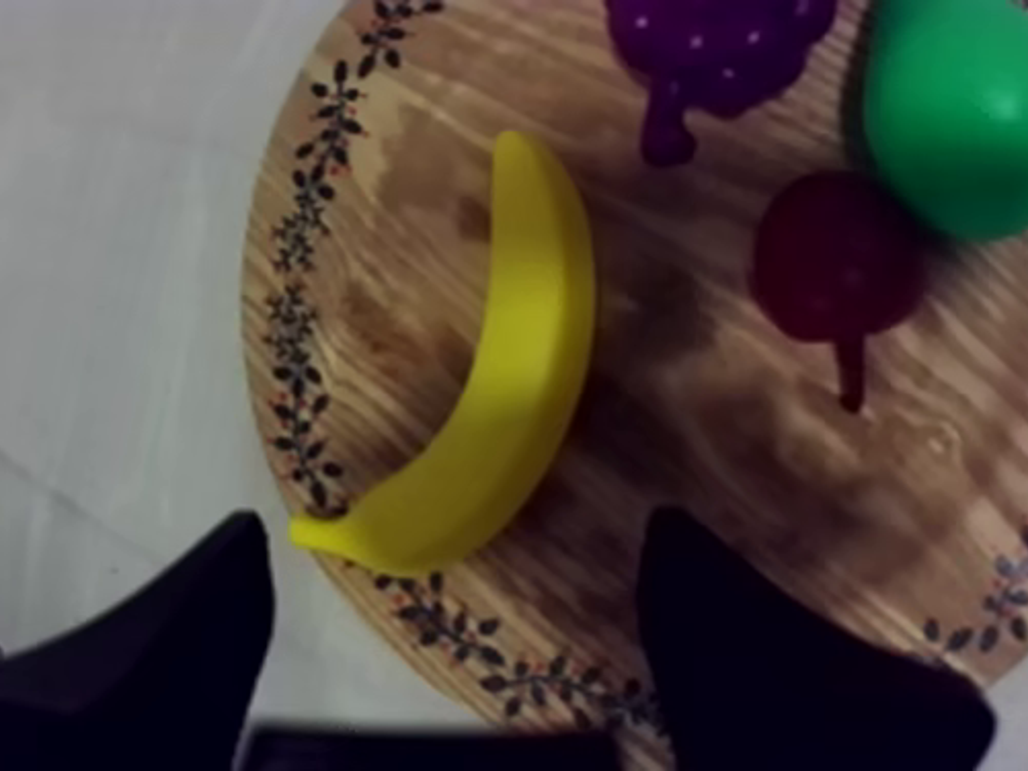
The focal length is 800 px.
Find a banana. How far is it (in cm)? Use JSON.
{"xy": [524, 357], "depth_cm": 21.5}
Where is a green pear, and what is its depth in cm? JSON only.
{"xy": [971, 111], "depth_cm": 15.2}
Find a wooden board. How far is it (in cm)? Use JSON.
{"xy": [762, 482], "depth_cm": 22.7}
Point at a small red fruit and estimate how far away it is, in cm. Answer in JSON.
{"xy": [838, 249], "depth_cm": 17.8}
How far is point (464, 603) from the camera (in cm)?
25.4
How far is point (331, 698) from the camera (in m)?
0.279
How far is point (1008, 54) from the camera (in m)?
0.145
